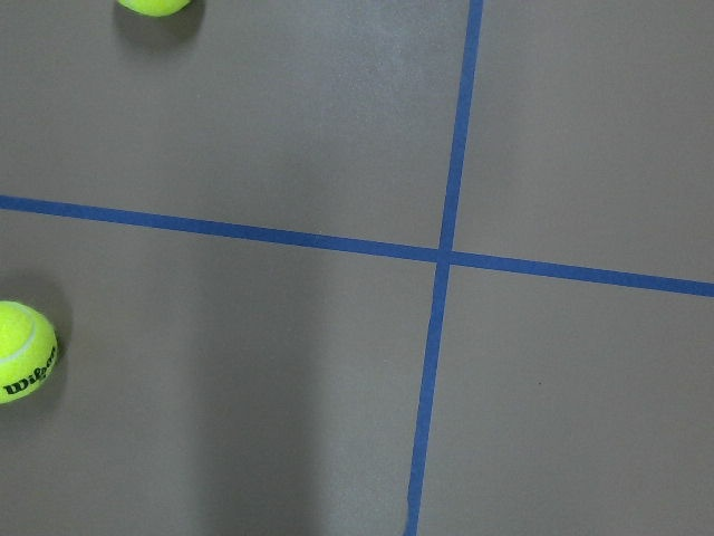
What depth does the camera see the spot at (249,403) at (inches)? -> 15.2 in
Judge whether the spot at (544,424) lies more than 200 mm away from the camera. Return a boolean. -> true
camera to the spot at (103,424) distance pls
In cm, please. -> 38.5 cm
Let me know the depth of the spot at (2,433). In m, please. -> 0.386 m
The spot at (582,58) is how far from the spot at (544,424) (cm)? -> 27.6 cm
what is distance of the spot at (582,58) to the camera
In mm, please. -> 386 mm
